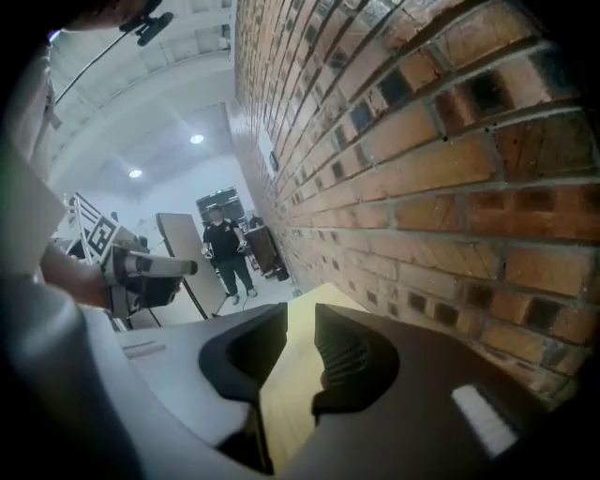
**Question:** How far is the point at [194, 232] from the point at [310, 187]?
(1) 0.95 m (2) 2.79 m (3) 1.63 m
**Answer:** 2

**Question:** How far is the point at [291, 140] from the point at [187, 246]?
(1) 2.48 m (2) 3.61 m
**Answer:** 1

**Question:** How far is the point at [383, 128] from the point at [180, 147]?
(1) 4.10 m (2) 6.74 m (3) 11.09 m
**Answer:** 2

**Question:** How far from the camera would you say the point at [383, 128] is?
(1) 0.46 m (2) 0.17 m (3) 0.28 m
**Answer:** 2

